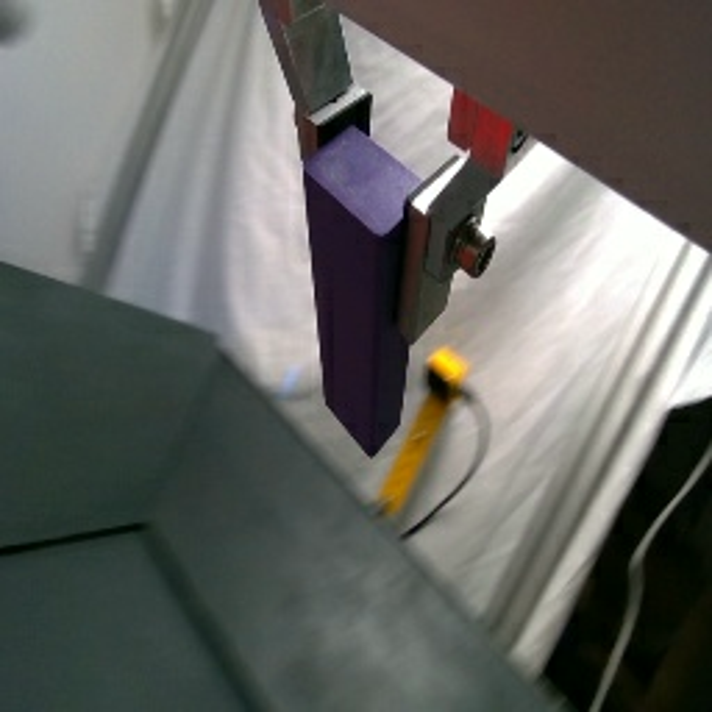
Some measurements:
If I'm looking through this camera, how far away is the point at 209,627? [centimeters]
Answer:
46.1 cm
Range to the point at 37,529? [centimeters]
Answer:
41.9 cm
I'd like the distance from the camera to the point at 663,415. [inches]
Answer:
19.8 in
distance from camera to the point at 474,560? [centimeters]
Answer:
57.8 cm
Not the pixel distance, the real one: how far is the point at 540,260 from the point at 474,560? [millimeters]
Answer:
322 mm
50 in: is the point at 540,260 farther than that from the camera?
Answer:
No
